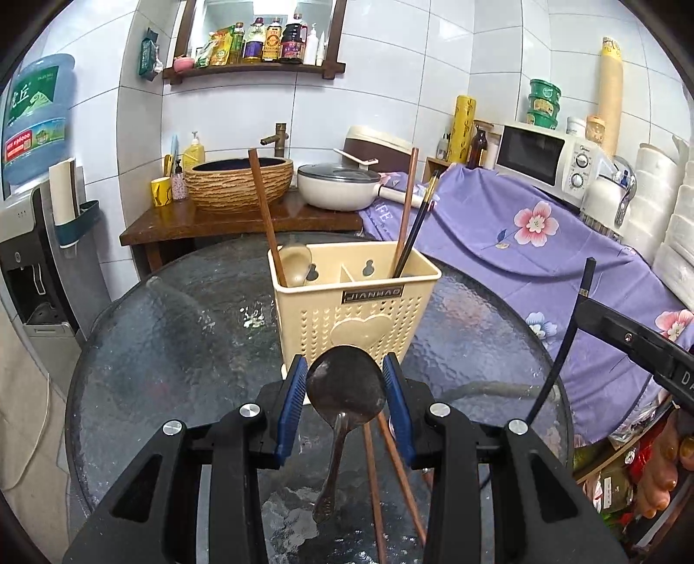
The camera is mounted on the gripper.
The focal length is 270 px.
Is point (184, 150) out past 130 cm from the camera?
no
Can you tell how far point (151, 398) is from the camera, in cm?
23.7 cm
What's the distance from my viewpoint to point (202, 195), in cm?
68.9 cm
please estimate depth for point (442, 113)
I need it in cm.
109.2 cm
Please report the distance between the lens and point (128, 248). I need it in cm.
67.9 cm
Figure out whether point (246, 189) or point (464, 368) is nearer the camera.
point (464, 368)
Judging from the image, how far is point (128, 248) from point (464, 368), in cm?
101.2 cm
